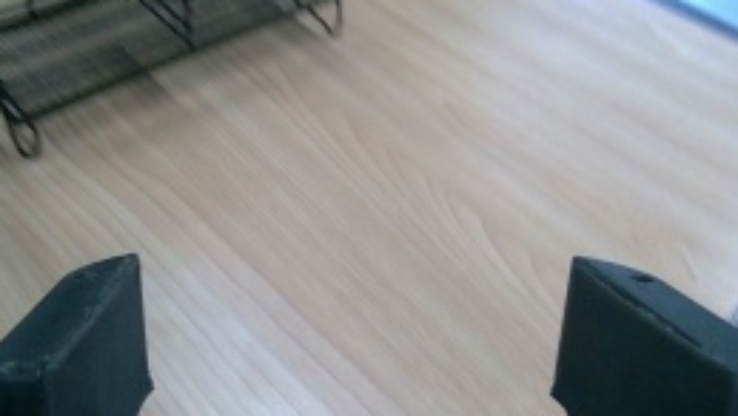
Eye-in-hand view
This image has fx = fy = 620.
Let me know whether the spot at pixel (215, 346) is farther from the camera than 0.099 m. yes
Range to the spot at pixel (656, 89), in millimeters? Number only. 401
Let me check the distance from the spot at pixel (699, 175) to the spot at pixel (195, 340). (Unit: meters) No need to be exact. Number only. 0.27
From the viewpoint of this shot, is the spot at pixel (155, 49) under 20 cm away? no
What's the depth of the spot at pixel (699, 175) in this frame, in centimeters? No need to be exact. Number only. 35
